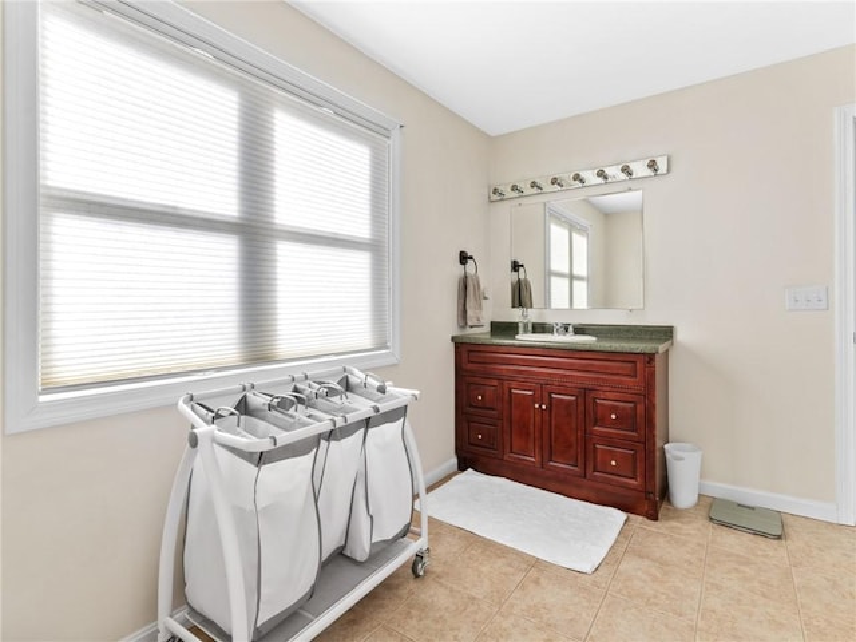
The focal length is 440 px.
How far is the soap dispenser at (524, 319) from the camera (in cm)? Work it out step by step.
Edge pixels: (525, 308), (525, 334)
Actual size ≈ 20.0 cm
Apparent size = 334 − 308 = 26 px
Depth = focal length × actual size / apparent size = 440 × 20.0 / 26 = 338.5 cm
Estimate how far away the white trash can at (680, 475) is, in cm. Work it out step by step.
Edge pixels: (682, 442), (682, 509)
Actual size ≈ 38.5 cm
Apparent size = 509 − 442 = 67 px
Depth = focal length × actual size / apparent size = 440 × 38.5 / 67 = 252.8 cm
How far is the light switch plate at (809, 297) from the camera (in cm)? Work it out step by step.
Edge pixels: (785, 298), (828, 297)
Actual size ≈ 23.4 cm
Apparent size = √((828 − 785)² + (298 − 297)²) = 43 px
Depth = focal length × actual size / apparent size = 440 × 23.4 / 43 = 239.4 cm
